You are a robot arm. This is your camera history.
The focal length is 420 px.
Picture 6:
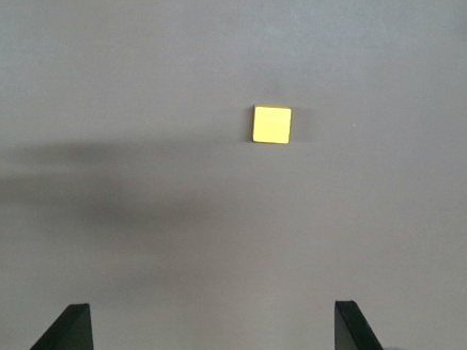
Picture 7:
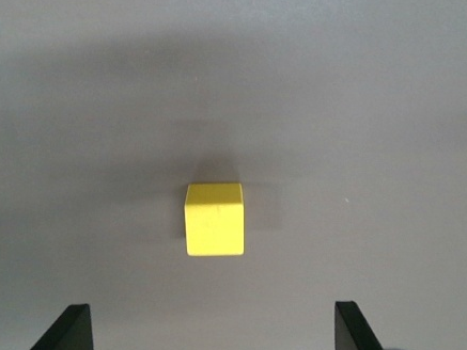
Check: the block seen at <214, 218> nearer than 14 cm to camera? No
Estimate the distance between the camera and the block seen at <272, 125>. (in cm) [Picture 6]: 57.5
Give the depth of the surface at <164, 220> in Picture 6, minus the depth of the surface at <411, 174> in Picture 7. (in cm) 27.5
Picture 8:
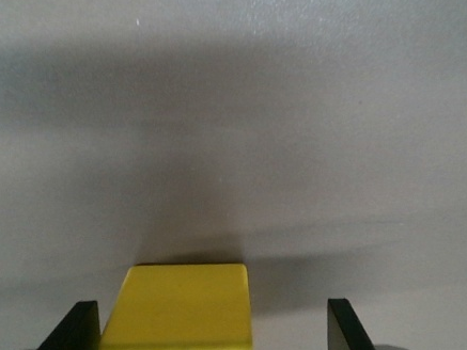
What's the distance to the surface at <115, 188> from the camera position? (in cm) 16.1
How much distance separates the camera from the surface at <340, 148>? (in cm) 15.8
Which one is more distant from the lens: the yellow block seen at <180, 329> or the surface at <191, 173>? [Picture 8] surface at <191, 173>
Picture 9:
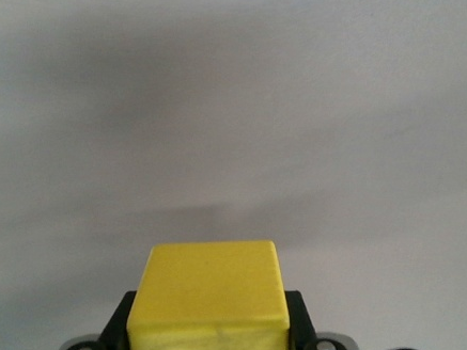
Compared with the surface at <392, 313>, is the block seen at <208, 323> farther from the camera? No
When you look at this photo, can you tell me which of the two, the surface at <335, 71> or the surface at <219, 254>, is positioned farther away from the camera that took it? surface at <335, 71>
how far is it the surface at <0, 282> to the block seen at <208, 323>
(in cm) 15.8
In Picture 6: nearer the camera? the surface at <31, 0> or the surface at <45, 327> surface at <31, 0>
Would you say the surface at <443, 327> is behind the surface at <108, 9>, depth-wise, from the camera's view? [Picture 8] Yes
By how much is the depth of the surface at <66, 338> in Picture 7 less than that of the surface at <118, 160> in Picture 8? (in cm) 2.9
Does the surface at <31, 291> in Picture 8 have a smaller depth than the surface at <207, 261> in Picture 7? Yes
